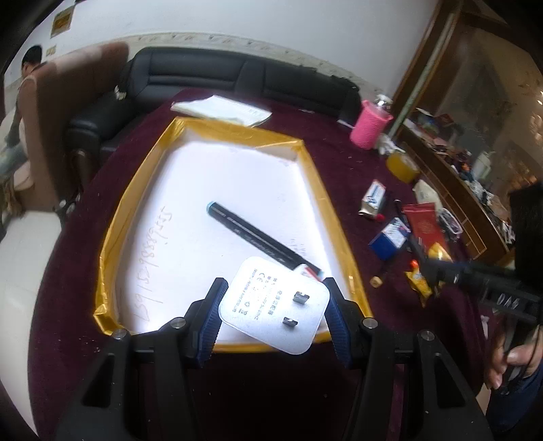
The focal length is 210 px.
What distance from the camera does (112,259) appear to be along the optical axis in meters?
0.130

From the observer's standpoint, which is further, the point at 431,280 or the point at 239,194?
the point at 239,194

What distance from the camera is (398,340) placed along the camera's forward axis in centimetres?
6.8

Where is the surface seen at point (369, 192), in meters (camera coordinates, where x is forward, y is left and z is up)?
(0.346, -0.174, 0.067)

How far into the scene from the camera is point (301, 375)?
0.474 ft

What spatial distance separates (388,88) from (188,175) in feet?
6.746

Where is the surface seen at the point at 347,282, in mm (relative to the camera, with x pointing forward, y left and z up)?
(194, -74, -52)

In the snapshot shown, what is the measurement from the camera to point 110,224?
16.8 centimetres

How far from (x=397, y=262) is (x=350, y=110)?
4.907 feet

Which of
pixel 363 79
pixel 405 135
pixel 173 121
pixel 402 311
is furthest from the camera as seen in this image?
pixel 363 79

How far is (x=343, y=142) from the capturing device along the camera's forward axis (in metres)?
0.526

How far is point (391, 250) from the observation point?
25.4 cm

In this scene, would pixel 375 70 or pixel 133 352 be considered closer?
pixel 133 352

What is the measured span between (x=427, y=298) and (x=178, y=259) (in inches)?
12.88

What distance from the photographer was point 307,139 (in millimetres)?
451

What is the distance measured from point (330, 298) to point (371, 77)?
6.601 feet

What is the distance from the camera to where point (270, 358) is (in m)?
0.149

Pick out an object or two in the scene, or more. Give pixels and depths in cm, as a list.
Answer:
- white plug adapter (274,305): 10.2 cm
- black sofa (238,73): 105.4 cm
